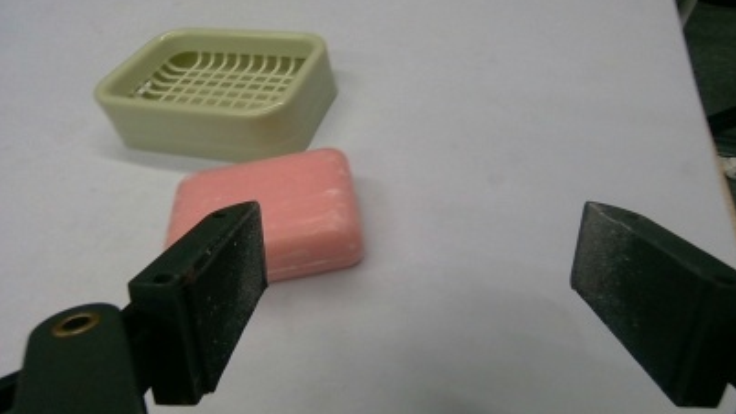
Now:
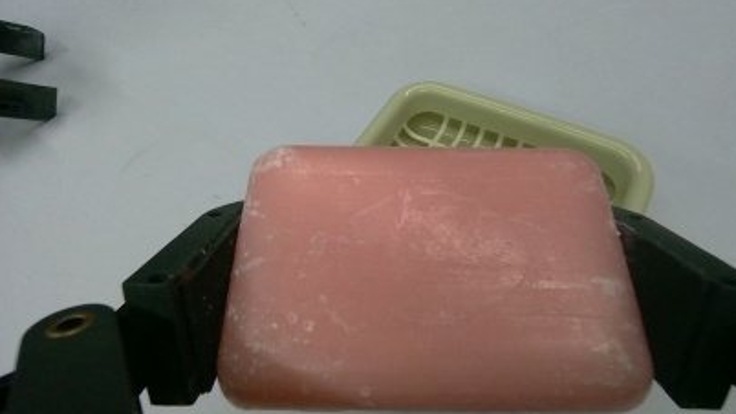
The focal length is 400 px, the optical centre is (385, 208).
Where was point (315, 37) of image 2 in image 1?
[111, 38]
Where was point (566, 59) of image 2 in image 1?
[306, 20]
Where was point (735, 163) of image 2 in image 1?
[409, 53]
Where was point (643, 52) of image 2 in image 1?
[358, 8]
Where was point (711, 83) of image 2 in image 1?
[399, 17]
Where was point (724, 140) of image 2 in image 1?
[403, 42]
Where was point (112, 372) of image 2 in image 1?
on the gripper
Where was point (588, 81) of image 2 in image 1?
[320, 29]
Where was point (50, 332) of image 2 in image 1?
on the gripper
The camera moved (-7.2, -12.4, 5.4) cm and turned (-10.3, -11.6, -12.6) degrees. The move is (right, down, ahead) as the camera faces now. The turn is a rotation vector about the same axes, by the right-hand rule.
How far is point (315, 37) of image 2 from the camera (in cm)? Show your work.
Match in image 1: (111, 38)
Lens distortion: small
Without the rotation = (111, 38) rotated by (10.3, 11.6, 12.6) degrees = (244, -80)
Shift in y = -80 - 37 = -117 px
Pixels from centre = -80 - 208 = -288 px
Depth = (focal length * move down - pixels from centre * move ahead) / shift = (400 * (-12.4) - (-288) * 5.4) / (-117) = (-4960 - (-1555.2)) / (-117) = -3404.8 / (-117) = 29.1 cm
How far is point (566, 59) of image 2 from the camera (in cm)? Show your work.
Match in image 1: (306, 20)
Lens distortion: small
Without the rotation = (306, 20) rotated by (10.3, 11.6, 12.6) degrees = (439, -80)
Shift in y = -80 - 59 = -139 px
Pixels from centre = -80 - 208 = -288 px
Depth = (focal length * move down - pixels from centre * move ahead) / shift = (400 * (-12.4) - (-288) * 5.4) / (-139) = (-4960 - (-1555.2)) / (-139) = -3404.8 / (-139) = 24.5 cm
